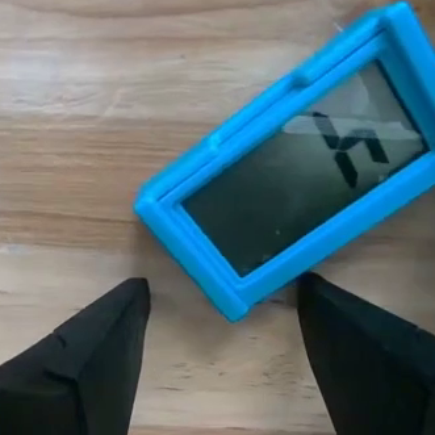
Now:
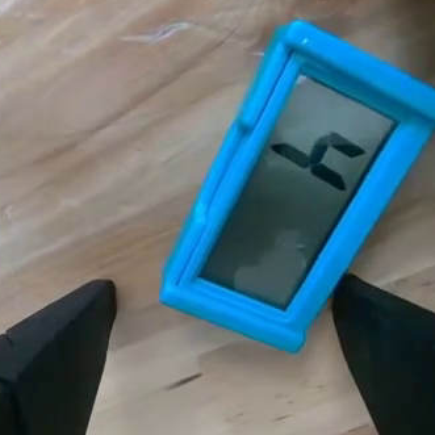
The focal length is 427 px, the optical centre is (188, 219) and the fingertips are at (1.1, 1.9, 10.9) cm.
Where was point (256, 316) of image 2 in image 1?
[214, 267]
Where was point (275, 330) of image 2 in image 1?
[224, 290]
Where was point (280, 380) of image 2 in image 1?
[190, 350]
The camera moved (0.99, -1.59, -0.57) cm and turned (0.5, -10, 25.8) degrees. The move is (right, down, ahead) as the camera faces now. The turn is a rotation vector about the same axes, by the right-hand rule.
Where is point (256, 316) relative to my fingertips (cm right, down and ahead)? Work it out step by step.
Same point in image 1: (214, 267)
Lens distortion: small
Without the rotation = (214, 267) rotated by (-0.5, 10, -25.8) degrees = (308, 239)
Parallax in y = 239 - 316 = -77 px
Pixels from centre = 239 - 219 = 20 px
Depth = (focal length × move down - pixels from centre × move ahead) / parallax = (427 × (-1.59) - 20 × (-0.57)) / (-77) = (-678.93 - (-11.4)) / (-77) = -667.53 / (-77) = 8.7 cm
Right of the camera = (x - centre x) × depth / focal length = (256 - 188) × 8.7 / 427 = 1.4 cm
Down from the camera = (y - centre y) × depth / focal length = (316 - 219) × 8.7 / 427 = 2.0 cm
Offset = (right, down, depth) - fingertips = (1.4, 2.0, 8.7) - (1.1, 1.9, 10.9) = (0.3, 0.1, -2.2) cm
Is that point where the fingertips would close? yes
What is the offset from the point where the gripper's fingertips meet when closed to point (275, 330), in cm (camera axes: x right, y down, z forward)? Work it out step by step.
Same point in image 1: (224, 290)
Lens distortion: small
Without the rotation = (224, 290) rotated by (-0.5, 10, -25.8) degrees = (328, 256)
Parallax in y = 256 - 330 = -74 px
Pixels from centre = 256 - 219 = 37 px
Depth = (focal length × move down - pixels from centre × move ahead) / parallax = (427 × (-1.59) - 37 × (-0.57)) / (-74) = (-678.93 - (-21.09)) / (-74) = -657.84 / (-74) = 8.9 cm
Right of the camera = (x - centre x) × depth / focal length = (275 - 188) × 8.9 / 427 = 1.8 cm
Down from the camera = (y - centre y) × depth / focal length = (330 - 219) × 8.9 / 427 = 2.3 cm
Offset = (right, down, depth) - fingertips = (1.8, 2.3, 8.9) - (1.1, 1.9, 10.9) = (0.7, 0.4, -2.0) cm
Is that point where the fingertips would close? yes
